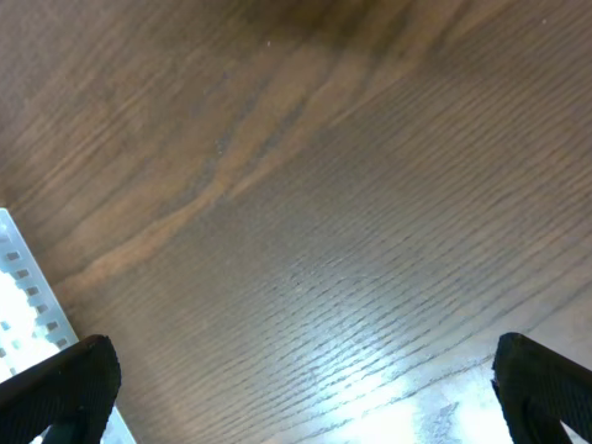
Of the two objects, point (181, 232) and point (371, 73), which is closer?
point (371, 73)

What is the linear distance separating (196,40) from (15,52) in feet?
0.41

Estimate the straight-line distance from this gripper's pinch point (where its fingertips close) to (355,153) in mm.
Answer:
156

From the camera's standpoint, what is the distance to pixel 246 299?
0.26 meters

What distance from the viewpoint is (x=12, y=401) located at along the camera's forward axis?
64mm

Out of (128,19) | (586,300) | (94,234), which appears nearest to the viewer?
(586,300)

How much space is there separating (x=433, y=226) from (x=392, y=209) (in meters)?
0.03

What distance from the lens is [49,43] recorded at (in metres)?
0.25

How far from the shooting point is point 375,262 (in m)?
0.24

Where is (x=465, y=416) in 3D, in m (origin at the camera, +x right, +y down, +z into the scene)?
(0.103, 0.118, 0.241)

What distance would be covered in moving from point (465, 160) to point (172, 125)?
17.4cm

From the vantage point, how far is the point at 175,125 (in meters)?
0.25

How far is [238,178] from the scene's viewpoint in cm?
24.4

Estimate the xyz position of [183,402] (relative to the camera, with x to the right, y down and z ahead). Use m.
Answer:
(-0.078, 0.125, 0.277)

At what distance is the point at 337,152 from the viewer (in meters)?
0.23

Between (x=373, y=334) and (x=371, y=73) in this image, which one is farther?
(x=373, y=334)

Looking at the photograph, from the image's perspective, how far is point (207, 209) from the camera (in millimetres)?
251

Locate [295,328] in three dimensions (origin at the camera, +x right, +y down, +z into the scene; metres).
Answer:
(0.000, 0.067, 0.253)

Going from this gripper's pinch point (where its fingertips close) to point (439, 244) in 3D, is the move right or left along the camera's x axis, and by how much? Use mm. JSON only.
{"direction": "right", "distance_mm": 82}

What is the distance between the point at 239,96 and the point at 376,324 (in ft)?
0.52

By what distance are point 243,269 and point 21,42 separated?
20.6 centimetres

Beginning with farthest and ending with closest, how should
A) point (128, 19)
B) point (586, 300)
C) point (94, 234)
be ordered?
1. point (94, 234)
2. point (128, 19)
3. point (586, 300)

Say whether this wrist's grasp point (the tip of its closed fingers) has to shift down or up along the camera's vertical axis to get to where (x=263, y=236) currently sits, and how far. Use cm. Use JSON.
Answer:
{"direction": "up", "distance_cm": 2.6}

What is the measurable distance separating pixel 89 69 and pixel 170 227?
11.2 cm

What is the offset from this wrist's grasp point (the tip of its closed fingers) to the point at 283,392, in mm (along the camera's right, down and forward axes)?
(-9, 77, 167)

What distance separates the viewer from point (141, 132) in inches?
9.90

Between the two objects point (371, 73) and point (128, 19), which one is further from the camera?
point (128, 19)
